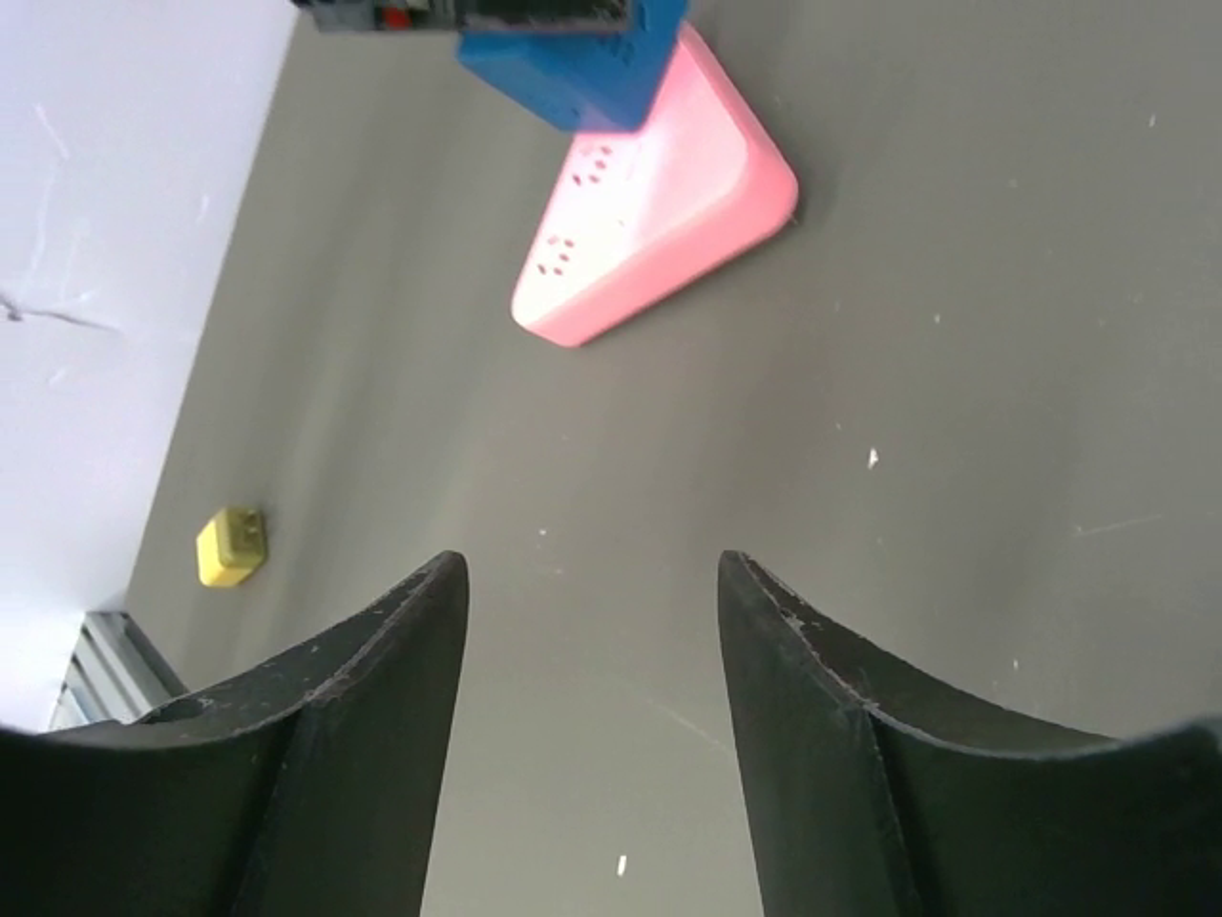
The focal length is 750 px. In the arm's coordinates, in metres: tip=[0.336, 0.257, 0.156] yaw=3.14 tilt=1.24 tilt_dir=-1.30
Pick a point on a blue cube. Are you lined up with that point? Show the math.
Blue cube: pixel (579, 81)
Spot straight below the gripper: (849, 612)
Offset right in the picture ≈ -0.054 m
Offset up in the picture ≈ 0.189 m
Picture right, in the arm's axes = (cos(yaw), sin(yaw)) = (cos(3.14), sin(3.14)) = (-1.000, 0.002)
Picture up, in the arm's axes = (-sin(yaw), cos(yaw)) = (-0.002, -1.000)
Move = offset right * picture right + offset up * picture up = -0.054 * (-1.000, 0.002) + 0.189 * (-0.002, -1.000) = (0.054, -0.189) m
Target = tip + move = (0.336, 0.257) + (0.054, -0.189) = (0.390, 0.068) m
Distance to move = sqrt(0.054^2 + (-0.189)^2) = 0.197 m
Lined up (within 0.02 m)? 0.197 >= 0.02, so no
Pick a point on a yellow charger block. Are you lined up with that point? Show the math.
Yellow charger block: pixel (231, 545)
Spot straight below the gripper: (849, 612)
Offset right in the picture ≈ -0.403 m
Offset up in the picture ≈ 0.059 m
Picture right, in the arm's axes = (cos(yaw), sin(yaw)) = (cos(3.14), sin(3.14)) = (-1.000, 0.002)
Picture up, in the arm's axes = (-sin(yaw), cos(yaw)) = (-0.002, -1.000)
Move = offset right * picture right + offset up * picture up = -0.403 * (-1.000, 0.002) + 0.059 * (-0.002, -1.000) = (0.403, -0.060) m
Target = tip + move = (0.336, 0.257) + (0.403, -0.060) = (0.739, 0.197) m
Distance to move = sqrt(0.403^2 + (-0.060)^2) = 0.407 m
Lined up (within 0.02 m)? 0.407 >= 0.02, so no
